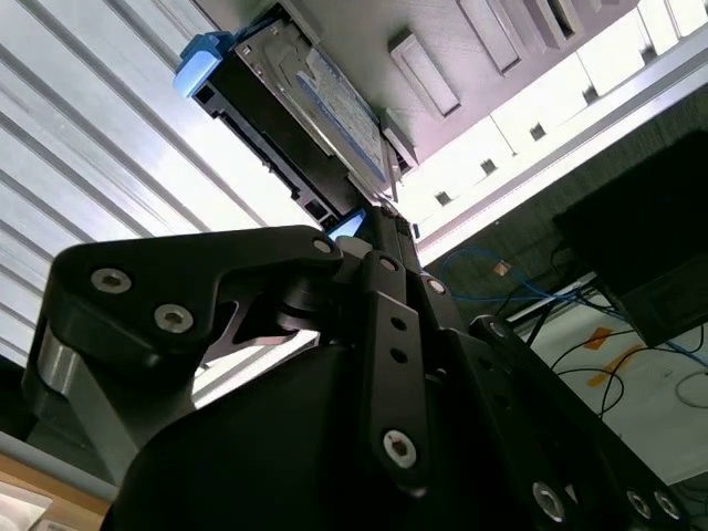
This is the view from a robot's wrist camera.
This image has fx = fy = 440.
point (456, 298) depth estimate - 139 cm
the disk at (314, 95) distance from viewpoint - 18 cm
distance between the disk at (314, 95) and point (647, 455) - 206 cm
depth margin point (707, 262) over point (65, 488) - 31 cm
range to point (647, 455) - 168 cm
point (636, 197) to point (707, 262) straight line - 27 cm
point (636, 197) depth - 111 cm
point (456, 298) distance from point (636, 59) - 115 cm
